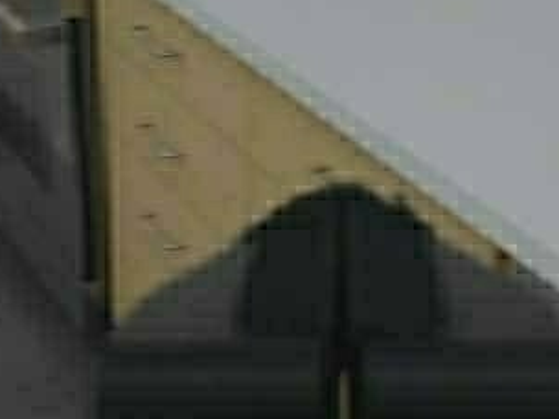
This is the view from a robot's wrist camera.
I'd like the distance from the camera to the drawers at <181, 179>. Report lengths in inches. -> roughly 63.6 in
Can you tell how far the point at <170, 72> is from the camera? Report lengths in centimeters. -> roughly 155.6 cm
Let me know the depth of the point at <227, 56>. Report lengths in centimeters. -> roughly 141.4 cm
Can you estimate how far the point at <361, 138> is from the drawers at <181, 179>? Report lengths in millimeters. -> roughly 464 mm
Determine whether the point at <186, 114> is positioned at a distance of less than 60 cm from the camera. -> no
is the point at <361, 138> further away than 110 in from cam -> no
